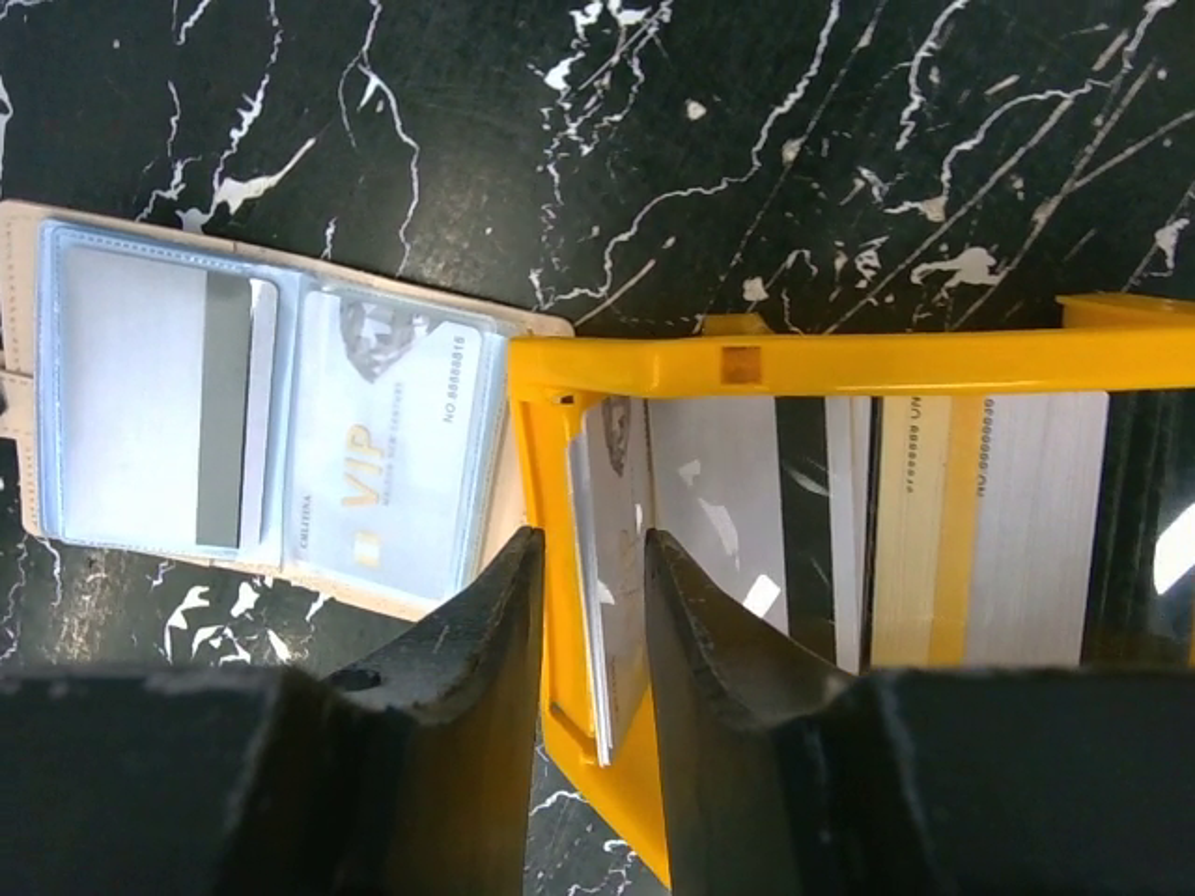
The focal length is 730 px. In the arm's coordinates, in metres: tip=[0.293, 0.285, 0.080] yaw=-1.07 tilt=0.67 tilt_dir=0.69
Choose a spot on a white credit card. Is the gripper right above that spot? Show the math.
White credit card: at (383, 493)
Spot straight below the gripper: (611, 520)
Gap right in the picture ≈ -0.074 m
Gap up in the picture ≈ -0.005 m (measured parallel to the ground, though from here the point appears above the landing spot)
Picture right, in the arm's axes = (cos(yaw), sin(yaw)) = (cos(-1.07), sin(-1.07)) = (0.480, -0.877)
Picture up, in the arm's axes = (-sin(yaw), cos(yaw)) = (0.877, 0.480)
Move = gap right × picture right + gap up × picture up = -0.074 × (0.480, -0.877) + (-0.005) × (0.877, 0.480) = (-0.040, 0.062) m
Goal = tip + move = (0.293, 0.285) + (-0.040, 0.062) = (0.253, 0.347) m
Distance to move = √((-0.040)² + 0.062²) = 0.074 m
Lined up (within 0.02 m)? 0.074 ≥ 0.02, so no
